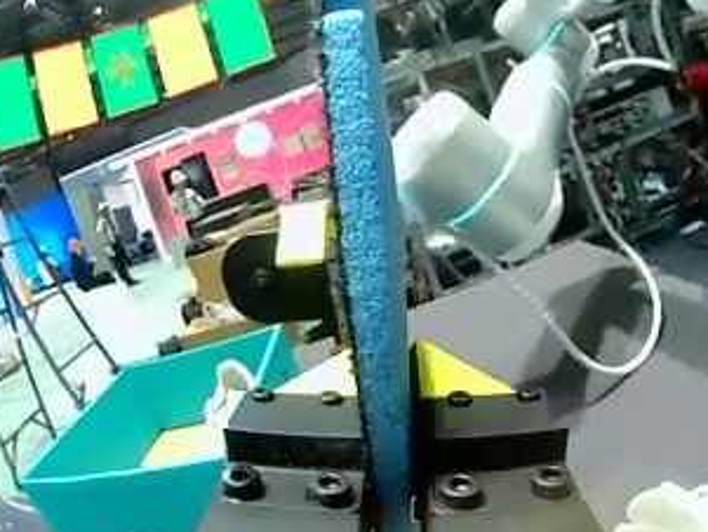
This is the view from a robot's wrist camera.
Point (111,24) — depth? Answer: Roughly 575.4 cm
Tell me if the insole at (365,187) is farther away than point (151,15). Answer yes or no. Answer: No
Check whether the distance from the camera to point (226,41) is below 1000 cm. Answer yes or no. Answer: Yes
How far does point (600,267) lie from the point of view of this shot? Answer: Roughly 85.6 cm
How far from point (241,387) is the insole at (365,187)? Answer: Roughly 69.5 cm
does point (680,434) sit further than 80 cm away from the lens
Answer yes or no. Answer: No
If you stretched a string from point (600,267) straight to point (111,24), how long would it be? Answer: Roughly 703.0 cm
